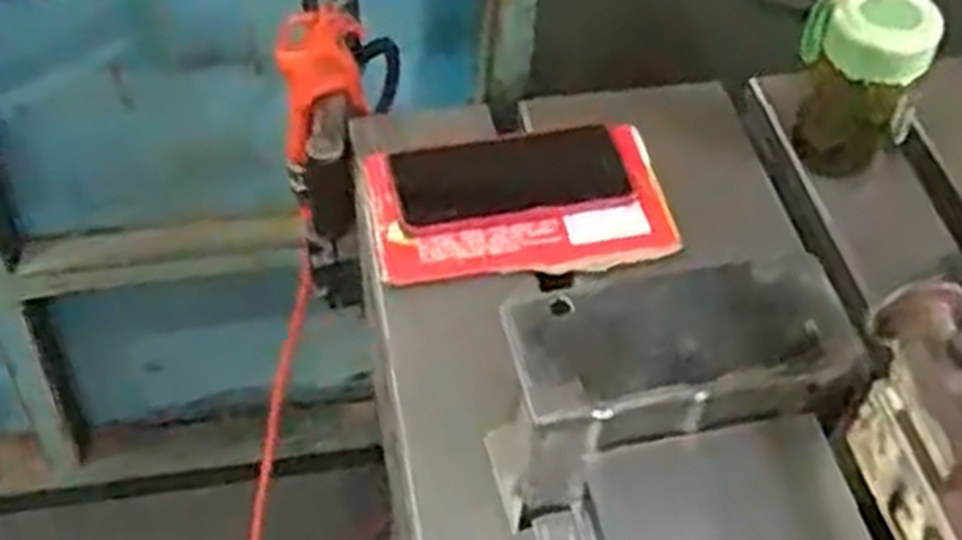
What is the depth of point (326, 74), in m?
0.887
